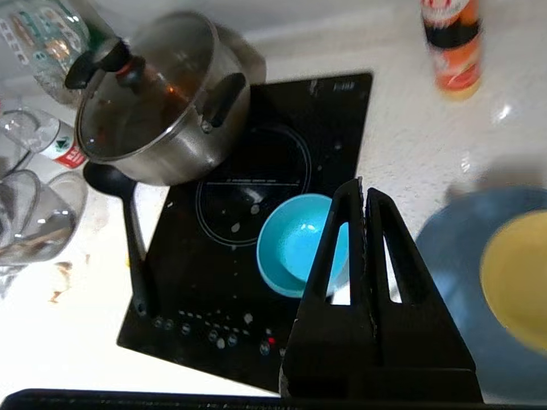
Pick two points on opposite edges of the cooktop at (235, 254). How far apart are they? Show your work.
True size ≈ 42.4 cm
Edges: (195, 368), (298, 81)
Size in pixels = √((298 - 195)² + (368 - 81)²) = 305 px
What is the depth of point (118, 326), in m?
0.523
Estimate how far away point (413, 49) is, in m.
0.510
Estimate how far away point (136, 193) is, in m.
0.613
